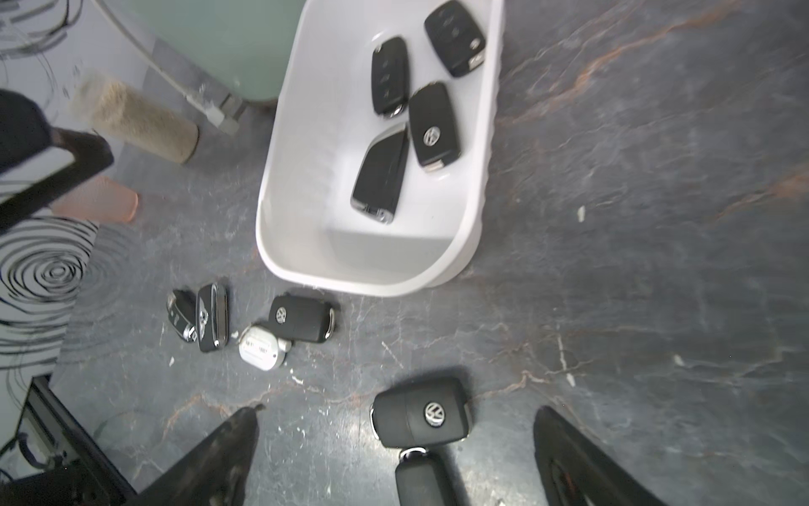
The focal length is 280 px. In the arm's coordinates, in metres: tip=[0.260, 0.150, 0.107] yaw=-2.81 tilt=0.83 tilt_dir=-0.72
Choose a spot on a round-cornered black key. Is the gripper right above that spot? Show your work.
Round-cornered black key: at (420, 414)
Where the gripper would land: (472, 370)
Error right in the picture ≈ -0.029 m
Error up in the picture ≈ -0.024 m
Picture right, in the arm's axes = (cos(yaw), sin(yaw)) = (cos(-2.81), sin(-2.81)) = (-0.946, -0.326)
Picture up, in the arm's axes = (-sin(yaw), cos(yaw)) = (0.326, -0.946)
Move = error right × picture right + error up × picture up = -0.029 × (-0.946, -0.326) + (-0.024) × (0.326, -0.946) = (0.020, 0.032) m
Target = tip + move = (0.260, 0.150) + (0.020, 0.032) = (0.280, 0.182) m
Length of the move = √(0.020² + 0.032²) = 0.038 m
Lined up (within 0.02 m)? 0.038 ≥ 0.02, so no
